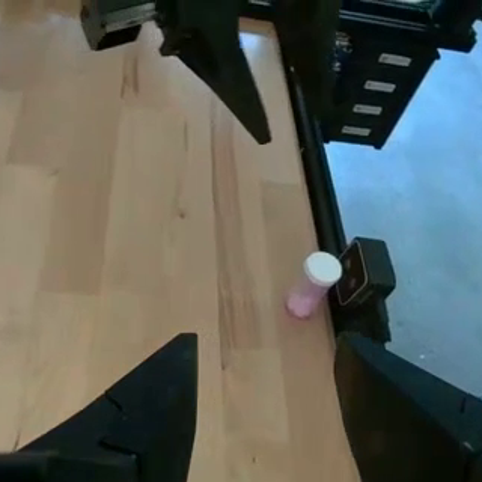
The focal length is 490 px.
the bottle @ (309, 286) distance from viewpoint (m) ... 0.367
left or right the bottle @ (309, 286) ... right
